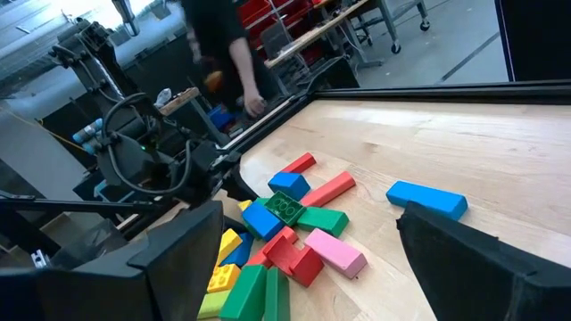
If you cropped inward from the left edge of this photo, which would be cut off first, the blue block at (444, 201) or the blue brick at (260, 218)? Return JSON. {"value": "the blue brick"}
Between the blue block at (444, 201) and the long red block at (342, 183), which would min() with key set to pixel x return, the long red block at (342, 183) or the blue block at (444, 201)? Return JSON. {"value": "the long red block"}
